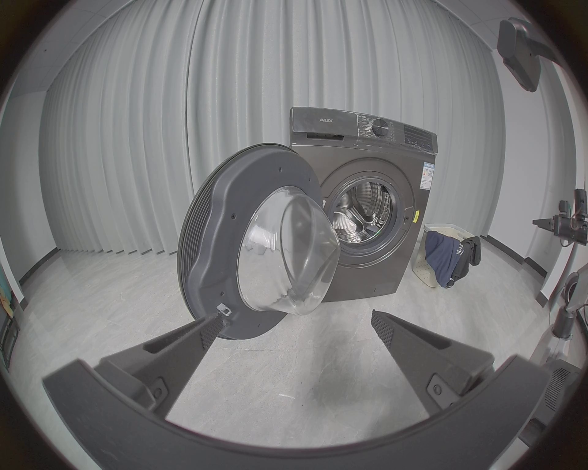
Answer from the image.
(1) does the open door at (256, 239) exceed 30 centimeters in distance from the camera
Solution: no
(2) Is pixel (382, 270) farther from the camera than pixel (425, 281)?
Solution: no
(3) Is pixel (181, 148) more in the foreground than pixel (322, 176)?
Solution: no
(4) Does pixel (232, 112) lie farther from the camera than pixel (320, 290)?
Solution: yes
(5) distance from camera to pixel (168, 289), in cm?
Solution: approx. 81.3 centimeters
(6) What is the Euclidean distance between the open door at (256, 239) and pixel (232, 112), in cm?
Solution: approx. 101.1 centimeters
